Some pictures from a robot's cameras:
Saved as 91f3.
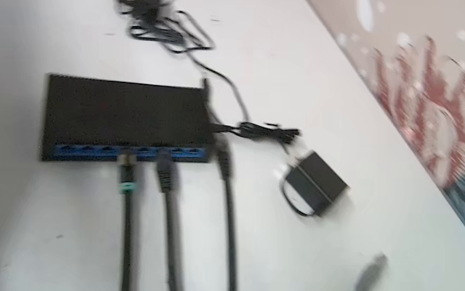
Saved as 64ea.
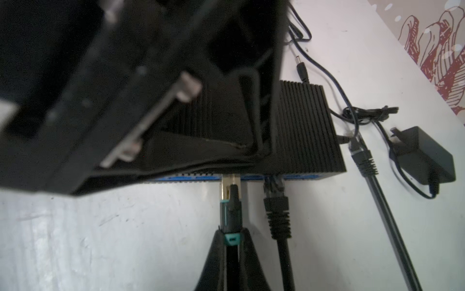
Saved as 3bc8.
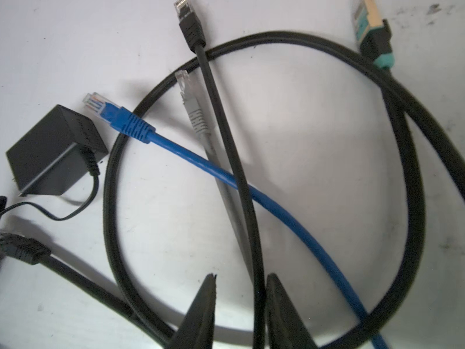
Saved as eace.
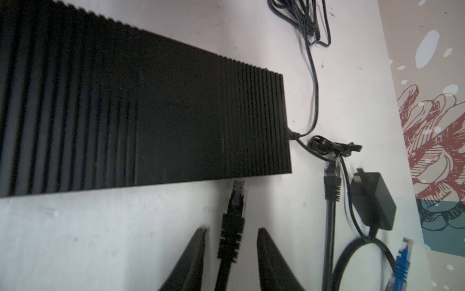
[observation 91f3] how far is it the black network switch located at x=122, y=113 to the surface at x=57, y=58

4.1 inches.

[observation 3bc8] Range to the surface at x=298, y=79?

4.8 inches.

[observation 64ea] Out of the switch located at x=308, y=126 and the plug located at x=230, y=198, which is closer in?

The plug.

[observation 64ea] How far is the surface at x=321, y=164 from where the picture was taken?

4.3 inches.

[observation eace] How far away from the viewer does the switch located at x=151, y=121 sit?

2.8 inches.

